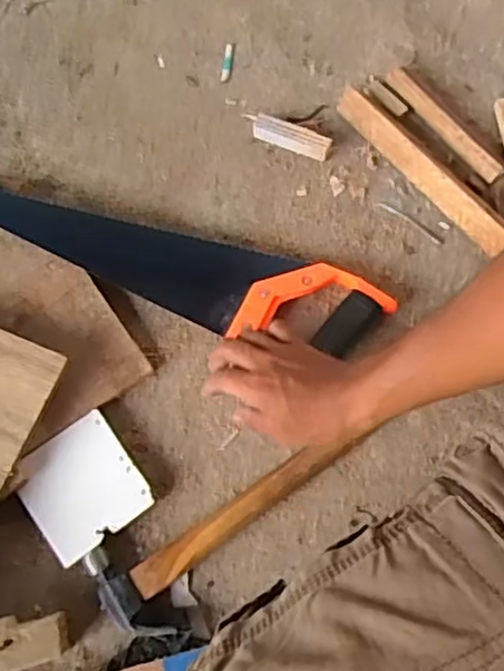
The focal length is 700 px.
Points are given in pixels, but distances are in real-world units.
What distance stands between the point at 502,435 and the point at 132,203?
485mm

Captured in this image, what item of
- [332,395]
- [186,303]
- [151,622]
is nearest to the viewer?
[332,395]

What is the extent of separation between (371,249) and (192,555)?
1.133ft

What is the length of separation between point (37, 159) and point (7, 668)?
48.9 centimetres

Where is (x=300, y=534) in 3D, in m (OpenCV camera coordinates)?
(0.043, 0.176, 0.628)

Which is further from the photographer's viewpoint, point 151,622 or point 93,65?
point 93,65

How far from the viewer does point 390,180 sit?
2.420 ft

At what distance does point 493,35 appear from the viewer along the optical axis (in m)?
0.80

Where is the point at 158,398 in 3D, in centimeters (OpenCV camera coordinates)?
(-8.9, 5.9, 66.9)

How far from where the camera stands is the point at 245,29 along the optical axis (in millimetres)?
799

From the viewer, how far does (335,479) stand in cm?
64.1

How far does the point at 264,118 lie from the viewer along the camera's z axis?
0.73 metres

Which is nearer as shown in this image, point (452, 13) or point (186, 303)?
point (186, 303)

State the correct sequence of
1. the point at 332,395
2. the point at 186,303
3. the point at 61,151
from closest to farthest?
1. the point at 332,395
2. the point at 186,303
3. the point at 61,151

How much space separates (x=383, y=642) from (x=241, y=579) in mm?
329

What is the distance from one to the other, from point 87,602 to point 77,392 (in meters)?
0.18

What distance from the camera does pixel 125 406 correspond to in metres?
0.67

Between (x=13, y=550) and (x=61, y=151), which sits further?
(x=61, y=151)

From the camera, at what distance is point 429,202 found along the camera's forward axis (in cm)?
72.9

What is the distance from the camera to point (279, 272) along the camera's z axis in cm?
68.6

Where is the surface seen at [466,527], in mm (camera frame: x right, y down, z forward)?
(102, 91, 336)

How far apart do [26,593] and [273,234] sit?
0.41 m

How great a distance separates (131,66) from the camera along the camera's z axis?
77.9 cm
